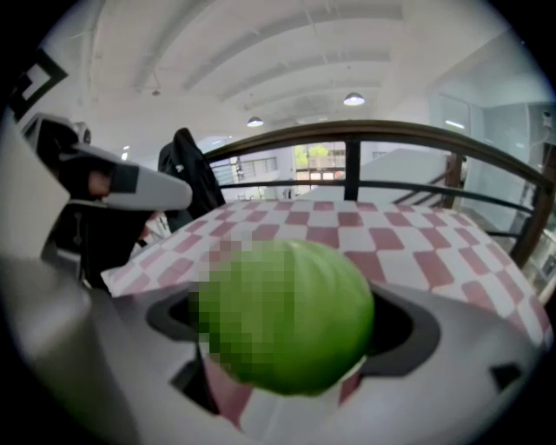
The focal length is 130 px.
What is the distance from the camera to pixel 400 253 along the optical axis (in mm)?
184

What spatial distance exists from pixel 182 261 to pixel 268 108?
6.078 m

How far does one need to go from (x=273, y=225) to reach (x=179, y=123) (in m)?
4.754

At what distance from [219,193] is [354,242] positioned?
67.6cm

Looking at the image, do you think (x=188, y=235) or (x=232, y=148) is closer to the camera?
(x=188, y=235)

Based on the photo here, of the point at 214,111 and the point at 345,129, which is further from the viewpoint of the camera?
the point at 214,111

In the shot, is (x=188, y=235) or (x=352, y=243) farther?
(x=188, y=235)

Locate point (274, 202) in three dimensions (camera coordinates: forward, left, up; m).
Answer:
(0.509, 0.026, 0.067)

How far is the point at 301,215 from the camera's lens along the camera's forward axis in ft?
1.221

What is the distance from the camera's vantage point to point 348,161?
0.436 meters

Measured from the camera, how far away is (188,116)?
9.255 feet

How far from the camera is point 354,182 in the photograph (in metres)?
0.456

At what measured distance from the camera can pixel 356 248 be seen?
0.221 meters

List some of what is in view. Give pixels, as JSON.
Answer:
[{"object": "cabbage", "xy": [291, 313]}]

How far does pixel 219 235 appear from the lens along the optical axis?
32.7cm

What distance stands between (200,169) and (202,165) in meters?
0.025

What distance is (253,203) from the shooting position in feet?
1.723

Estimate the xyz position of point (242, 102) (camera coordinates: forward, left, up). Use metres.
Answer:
(3.758, 1.431, 4.269)
